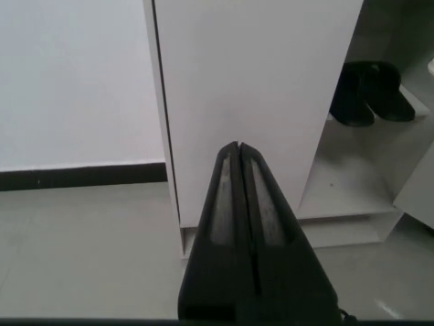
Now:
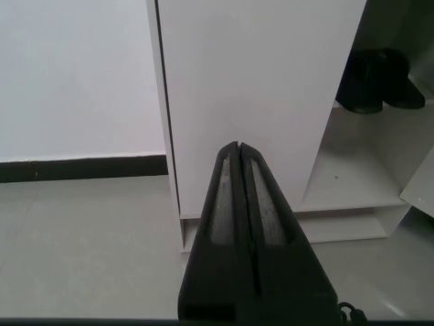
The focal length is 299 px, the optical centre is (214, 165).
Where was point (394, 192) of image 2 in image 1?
[387, 200]
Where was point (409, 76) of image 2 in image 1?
[400, 89]
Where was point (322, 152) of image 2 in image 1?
[318, 159]
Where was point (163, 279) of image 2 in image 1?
[163, 286]
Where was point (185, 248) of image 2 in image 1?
[184, 255]
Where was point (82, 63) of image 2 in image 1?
[84, 76]
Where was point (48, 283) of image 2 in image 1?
[51, 290]
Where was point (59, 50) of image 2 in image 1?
[62, 64]
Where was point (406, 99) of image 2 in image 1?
[396, 112]
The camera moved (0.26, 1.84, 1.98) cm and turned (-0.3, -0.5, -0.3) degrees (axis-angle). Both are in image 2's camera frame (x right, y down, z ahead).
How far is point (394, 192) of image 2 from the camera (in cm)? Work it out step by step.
Match in image 1: (387, 200)
Lens distortion: small
Corrected for the turn = (387, 200) rotated by (0.3, 0.5, 0.3) degrees = (390, 200)
Disparity in y = 200 − 192 = 8 px, too small to triangulate
Estimated depth ≈ 68.7 cm
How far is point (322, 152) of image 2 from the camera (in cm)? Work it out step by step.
Match in image 1: (318, 159)
Lens distortion: small
Corrected for the turn = (318, 159) rotated by (0.3, 0.5, 0.3) degrees = (321, 158)
Disparity in y = 158 − 152 = 6 px, too small to triangulate
Estimated depth ≈ 77.3 cm
